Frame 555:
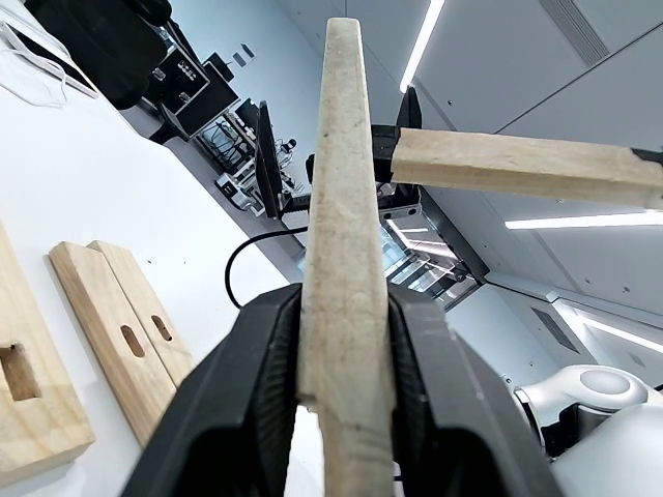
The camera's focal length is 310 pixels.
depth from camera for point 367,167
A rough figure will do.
10 centimeters
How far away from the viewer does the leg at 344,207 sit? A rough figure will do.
10 centimeters
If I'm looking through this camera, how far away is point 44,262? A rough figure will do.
26 centimeters
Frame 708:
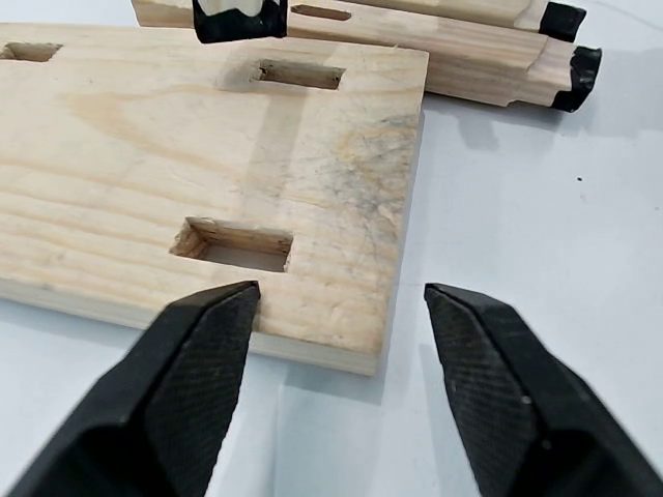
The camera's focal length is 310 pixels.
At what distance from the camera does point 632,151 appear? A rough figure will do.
16 centimeters
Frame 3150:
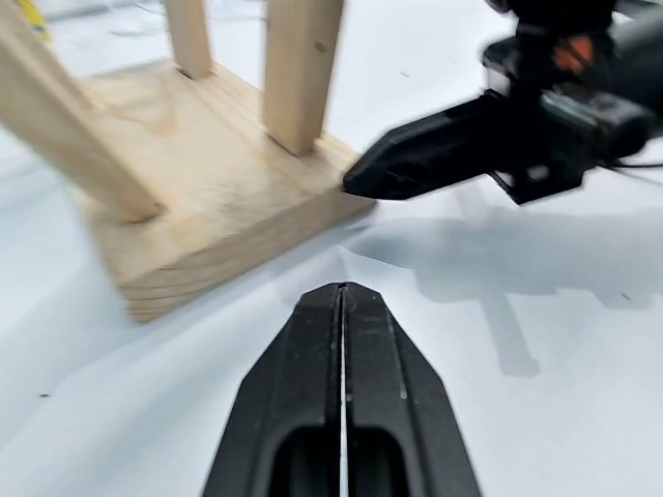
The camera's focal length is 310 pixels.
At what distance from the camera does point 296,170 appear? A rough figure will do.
17 centimeters
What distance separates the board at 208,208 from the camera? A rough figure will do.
15 centimeters
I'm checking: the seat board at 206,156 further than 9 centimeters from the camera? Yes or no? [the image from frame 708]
yes
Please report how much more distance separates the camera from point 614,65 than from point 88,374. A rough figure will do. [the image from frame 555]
156 centimeters
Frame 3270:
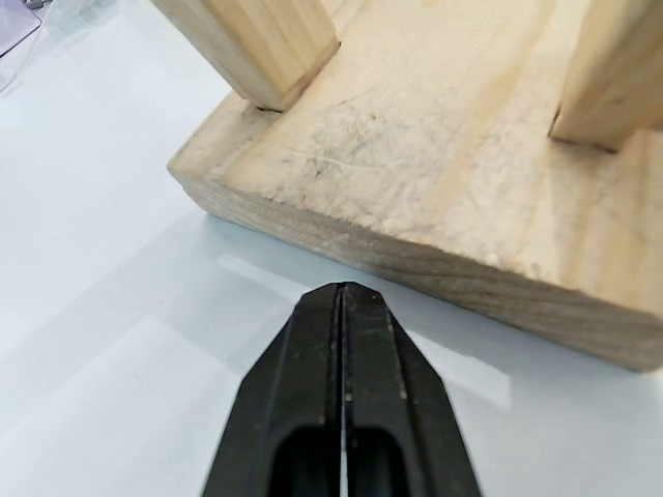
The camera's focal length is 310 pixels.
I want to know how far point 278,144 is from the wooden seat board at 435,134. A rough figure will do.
5 centimeters
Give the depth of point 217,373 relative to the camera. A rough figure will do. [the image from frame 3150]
12 centimeters
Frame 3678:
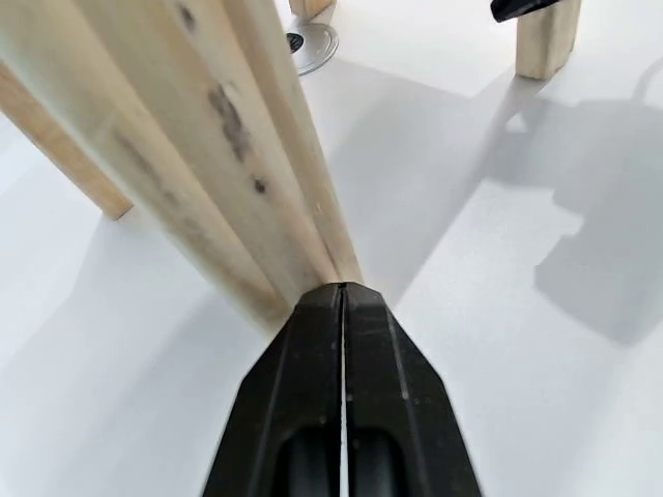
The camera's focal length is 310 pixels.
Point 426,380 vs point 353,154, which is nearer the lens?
point 426,380
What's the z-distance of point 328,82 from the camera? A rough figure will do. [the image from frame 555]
13 centimeters
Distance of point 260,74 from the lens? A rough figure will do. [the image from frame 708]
15 centimeters
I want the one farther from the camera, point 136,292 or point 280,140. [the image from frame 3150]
point 280,140
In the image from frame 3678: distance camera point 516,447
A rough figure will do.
10 centimeters
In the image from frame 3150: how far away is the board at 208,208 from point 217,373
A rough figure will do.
8 centimeters
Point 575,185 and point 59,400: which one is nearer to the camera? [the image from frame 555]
point 575,185
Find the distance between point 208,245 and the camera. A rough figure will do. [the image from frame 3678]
8 centimeters
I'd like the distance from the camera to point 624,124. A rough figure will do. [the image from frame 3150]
10 centimeters
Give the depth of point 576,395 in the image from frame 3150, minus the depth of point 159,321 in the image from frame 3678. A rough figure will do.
-5 centimeters
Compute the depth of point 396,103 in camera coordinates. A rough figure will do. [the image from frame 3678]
19 centimeters
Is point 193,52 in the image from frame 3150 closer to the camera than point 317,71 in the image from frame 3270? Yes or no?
no
